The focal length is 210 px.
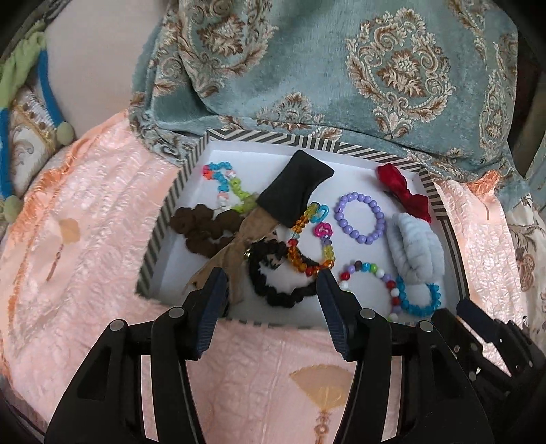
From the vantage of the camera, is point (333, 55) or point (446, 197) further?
point (446, 197)

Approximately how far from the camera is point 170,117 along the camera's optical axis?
29.0cm

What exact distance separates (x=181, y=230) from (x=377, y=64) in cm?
36.8

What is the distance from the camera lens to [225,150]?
28.2 cm

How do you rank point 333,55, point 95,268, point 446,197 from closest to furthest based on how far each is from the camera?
point 95,268 → point 333,55 → point 446,197

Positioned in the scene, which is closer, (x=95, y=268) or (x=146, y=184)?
(x=95, y=268)

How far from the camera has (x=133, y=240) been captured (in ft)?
0.652

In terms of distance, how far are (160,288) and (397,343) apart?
0.616 ft

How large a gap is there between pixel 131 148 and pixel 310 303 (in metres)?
0.361

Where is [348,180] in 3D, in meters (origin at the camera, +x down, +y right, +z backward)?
(-0.058, 0.106, -0.265)

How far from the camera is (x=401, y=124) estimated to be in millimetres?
280

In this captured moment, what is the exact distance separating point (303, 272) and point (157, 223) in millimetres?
143

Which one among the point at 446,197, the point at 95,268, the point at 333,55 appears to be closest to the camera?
the point at 95,268

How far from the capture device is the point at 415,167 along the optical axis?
26.3 centimetres

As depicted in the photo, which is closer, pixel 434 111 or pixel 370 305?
pixel 370 305

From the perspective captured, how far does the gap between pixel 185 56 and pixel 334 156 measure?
276mm

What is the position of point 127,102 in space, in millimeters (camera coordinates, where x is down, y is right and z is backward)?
(-283, -332, -346)

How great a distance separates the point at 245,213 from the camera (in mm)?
198

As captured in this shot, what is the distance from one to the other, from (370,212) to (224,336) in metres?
0.212

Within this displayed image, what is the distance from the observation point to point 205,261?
0.631ft

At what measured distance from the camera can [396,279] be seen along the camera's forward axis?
0.188 m

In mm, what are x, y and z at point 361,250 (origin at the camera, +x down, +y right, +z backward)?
(28, 98, -209)

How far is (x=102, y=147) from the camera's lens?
28.6cm
